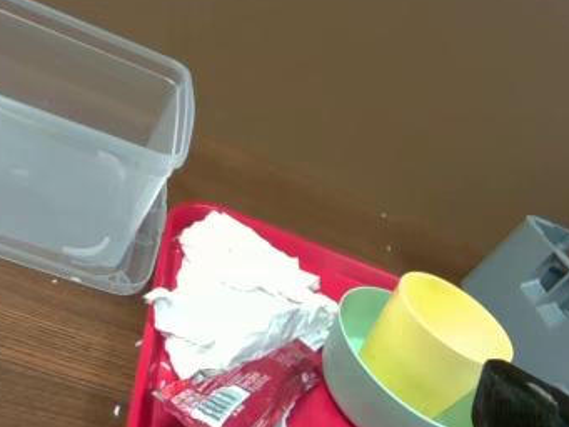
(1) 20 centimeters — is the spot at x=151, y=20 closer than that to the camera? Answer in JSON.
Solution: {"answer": false}
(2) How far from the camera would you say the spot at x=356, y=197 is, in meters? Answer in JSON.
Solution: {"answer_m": 0.685}
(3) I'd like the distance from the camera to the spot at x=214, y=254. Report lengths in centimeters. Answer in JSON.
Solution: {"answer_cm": 40.5}
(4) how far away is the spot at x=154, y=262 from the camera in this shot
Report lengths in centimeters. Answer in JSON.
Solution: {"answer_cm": 37.6}
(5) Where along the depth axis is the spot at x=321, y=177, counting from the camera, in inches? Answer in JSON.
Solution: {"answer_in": 26.3}
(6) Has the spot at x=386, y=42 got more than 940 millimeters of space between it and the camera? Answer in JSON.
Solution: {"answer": false}
